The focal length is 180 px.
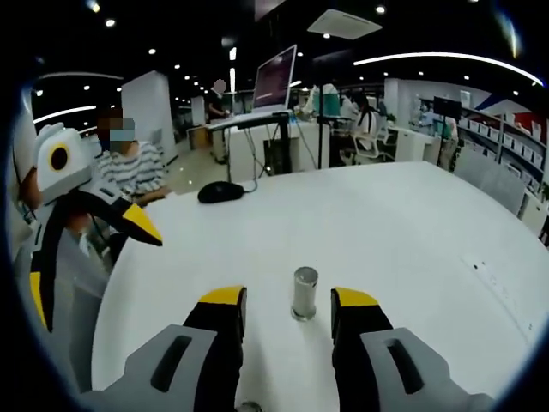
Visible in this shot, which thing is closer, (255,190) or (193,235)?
(193,235)

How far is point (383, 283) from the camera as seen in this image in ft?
0.621

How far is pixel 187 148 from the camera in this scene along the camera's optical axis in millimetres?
4547

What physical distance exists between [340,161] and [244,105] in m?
3.530

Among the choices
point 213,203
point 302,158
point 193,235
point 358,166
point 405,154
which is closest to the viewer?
point 193,235

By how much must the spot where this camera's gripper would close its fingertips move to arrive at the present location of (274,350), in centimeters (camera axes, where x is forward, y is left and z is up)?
(0.8, 1.2, -7.0)

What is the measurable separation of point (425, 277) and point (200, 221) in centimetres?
39.0

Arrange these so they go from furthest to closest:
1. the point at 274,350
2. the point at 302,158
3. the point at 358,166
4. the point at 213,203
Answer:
the point at 302,158, the point at 358,166, the point at 213,203, the point at 274,350

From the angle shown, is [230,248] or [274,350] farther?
[230,248]

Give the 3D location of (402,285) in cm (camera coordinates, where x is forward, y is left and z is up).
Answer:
(18.0, -15.2, -9.5)

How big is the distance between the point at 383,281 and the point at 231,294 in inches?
7.42

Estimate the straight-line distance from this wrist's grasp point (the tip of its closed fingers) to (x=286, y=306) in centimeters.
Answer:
6.7

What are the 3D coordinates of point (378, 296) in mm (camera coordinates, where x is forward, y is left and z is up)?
(175, -112, -101)

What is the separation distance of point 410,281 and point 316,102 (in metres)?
1.888

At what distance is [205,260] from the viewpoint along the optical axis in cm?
24.0

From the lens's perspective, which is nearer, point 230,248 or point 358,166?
point 230,248

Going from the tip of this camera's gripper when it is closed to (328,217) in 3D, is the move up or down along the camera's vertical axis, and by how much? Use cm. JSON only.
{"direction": "up", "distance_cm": 4.8}

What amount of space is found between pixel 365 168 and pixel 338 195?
0.245 meters

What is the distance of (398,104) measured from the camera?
3.920m

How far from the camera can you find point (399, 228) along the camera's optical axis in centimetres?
27.8

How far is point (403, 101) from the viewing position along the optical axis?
12.212ft

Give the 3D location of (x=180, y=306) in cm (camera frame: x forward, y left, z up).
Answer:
(17.0, 12.2, -11.5)

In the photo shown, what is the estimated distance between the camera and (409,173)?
20.71 inches

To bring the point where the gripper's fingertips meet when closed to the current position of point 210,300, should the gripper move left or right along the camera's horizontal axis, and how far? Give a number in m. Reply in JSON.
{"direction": "left", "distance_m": 0.045}

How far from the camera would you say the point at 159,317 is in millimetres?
152

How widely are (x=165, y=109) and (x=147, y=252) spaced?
461.5cm

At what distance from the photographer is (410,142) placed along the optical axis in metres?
2.457
